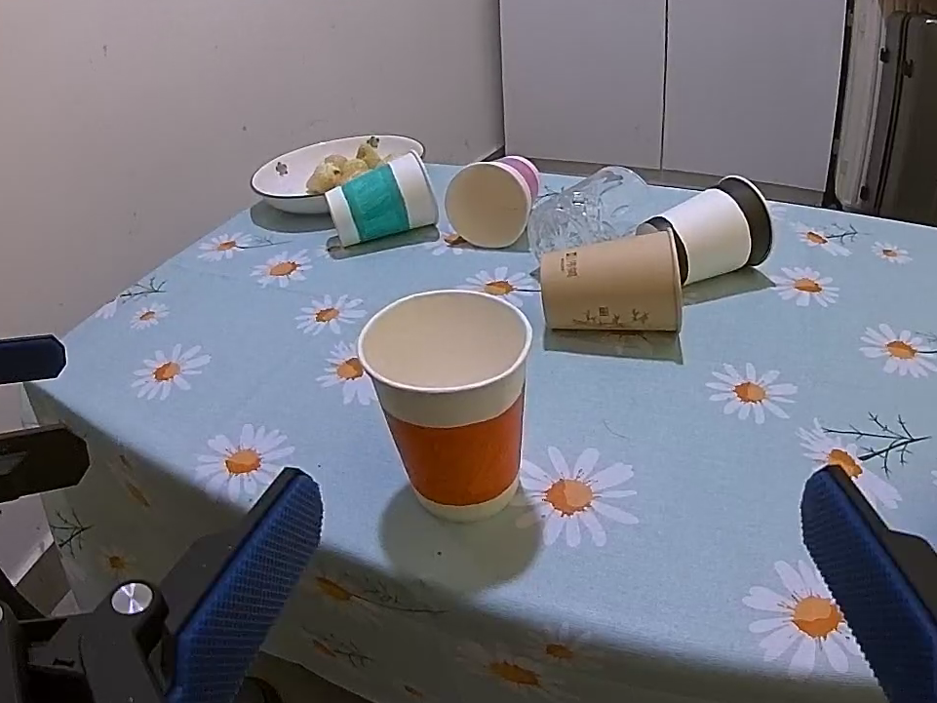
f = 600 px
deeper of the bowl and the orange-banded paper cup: The bowl.
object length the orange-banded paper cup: 0.105 m.
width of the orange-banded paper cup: 0.060 m.
